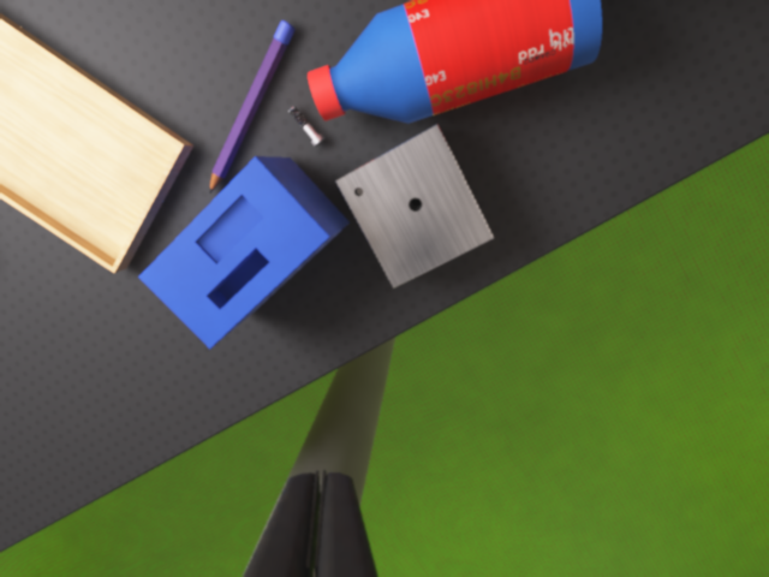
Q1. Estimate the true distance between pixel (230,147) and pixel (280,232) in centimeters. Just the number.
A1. 9.7

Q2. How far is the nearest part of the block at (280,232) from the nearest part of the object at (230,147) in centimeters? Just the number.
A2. 2.1

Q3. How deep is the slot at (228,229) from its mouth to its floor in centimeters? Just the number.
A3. 0.3

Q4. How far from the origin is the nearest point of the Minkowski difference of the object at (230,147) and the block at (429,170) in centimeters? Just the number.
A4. 7.5

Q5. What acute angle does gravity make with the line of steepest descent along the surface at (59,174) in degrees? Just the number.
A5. 90

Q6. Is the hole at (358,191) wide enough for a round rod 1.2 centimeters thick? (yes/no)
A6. no

